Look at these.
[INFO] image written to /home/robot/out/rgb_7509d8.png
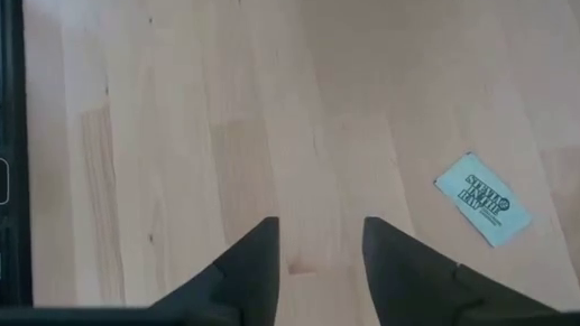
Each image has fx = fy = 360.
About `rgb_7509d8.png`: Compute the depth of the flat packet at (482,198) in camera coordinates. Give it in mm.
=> 251mm
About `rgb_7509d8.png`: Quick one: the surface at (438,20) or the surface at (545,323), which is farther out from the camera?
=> the surface at (438,20)
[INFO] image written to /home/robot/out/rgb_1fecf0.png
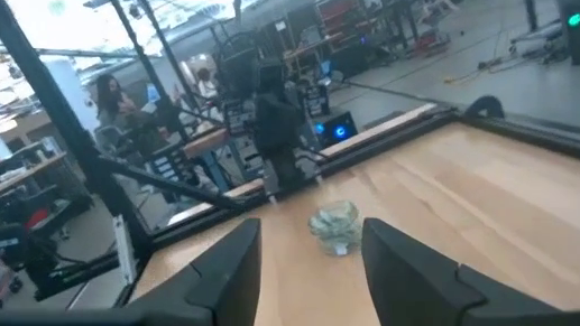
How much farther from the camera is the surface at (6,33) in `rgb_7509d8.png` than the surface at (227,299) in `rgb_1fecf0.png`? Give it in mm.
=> 280mm
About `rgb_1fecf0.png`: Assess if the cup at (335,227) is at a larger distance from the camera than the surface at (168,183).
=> nope
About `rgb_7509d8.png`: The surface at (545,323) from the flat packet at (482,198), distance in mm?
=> 232mm
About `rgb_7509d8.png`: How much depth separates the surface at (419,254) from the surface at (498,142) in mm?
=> 178mm
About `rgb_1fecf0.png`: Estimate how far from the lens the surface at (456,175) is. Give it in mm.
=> 554mm
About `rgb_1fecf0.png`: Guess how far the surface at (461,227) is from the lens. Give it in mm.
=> 433mm
